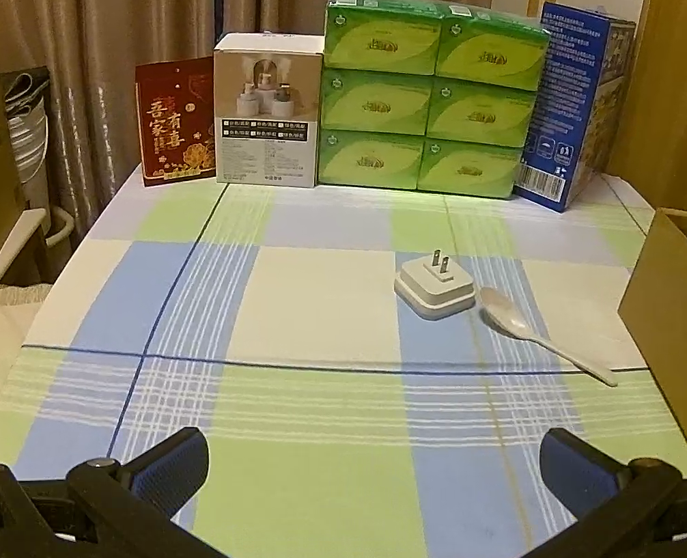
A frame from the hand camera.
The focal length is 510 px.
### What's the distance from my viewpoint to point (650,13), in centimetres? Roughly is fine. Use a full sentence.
In camera coordinates, point (650,13) has a depth of 63cm.

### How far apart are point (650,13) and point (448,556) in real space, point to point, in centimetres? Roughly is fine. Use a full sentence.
Measured point to point, point (650,13) and point (448,556) are 82cm apart.

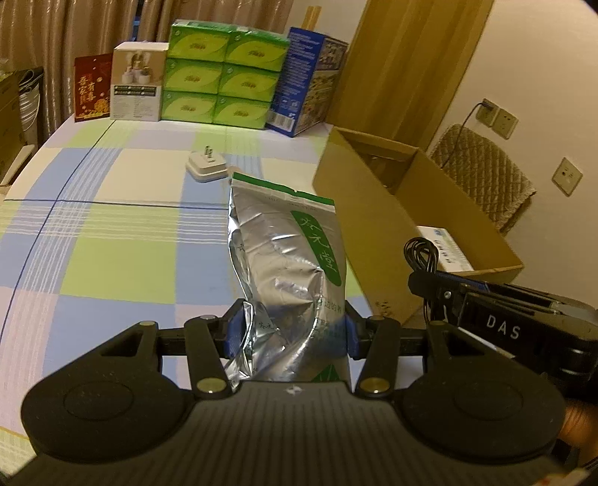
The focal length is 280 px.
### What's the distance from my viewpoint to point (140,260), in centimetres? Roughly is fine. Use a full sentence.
In camera coordinates, point (140,260) has a depth of 31cm.

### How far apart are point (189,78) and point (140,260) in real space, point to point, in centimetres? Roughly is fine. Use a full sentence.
Measured point to point, point (189,78) and point (140,260) are 45cm apart.

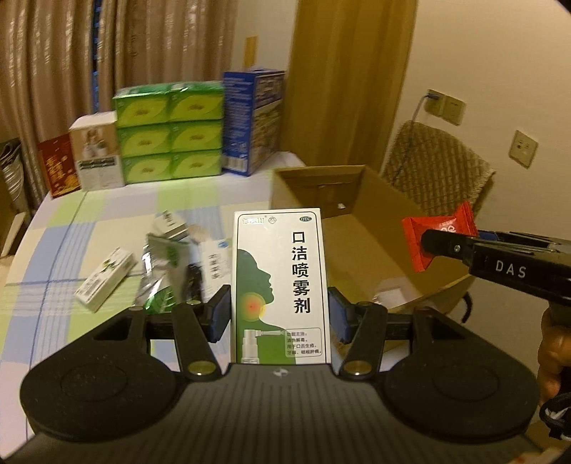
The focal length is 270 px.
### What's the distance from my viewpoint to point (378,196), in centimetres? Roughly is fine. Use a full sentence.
In camera coordinates, point (378,196) has a depth of 53cm.

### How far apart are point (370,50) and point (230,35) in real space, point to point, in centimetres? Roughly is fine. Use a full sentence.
Measured point to point, point (370,50) and point (230,35) are 91cm apart.

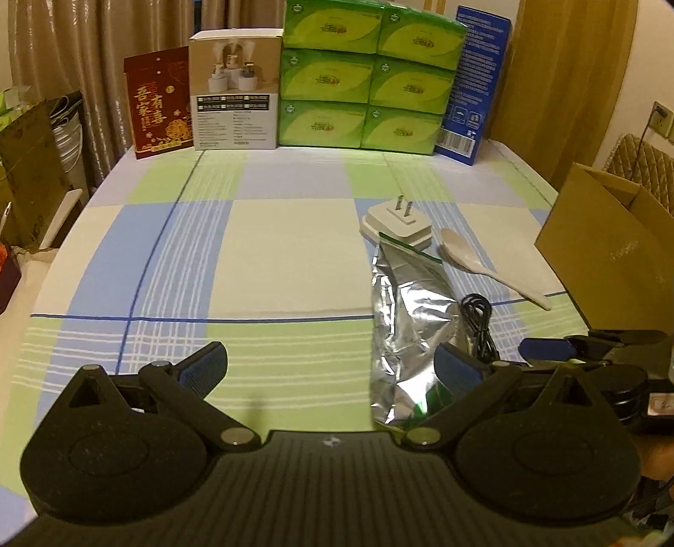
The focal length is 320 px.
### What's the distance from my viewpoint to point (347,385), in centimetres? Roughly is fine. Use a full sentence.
In camera coordinates, point (347,385) has a depth of 22cm.

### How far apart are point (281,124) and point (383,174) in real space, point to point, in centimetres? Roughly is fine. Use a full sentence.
Measured point to point, point (281,124) and point (383,174) are 17cm apart.

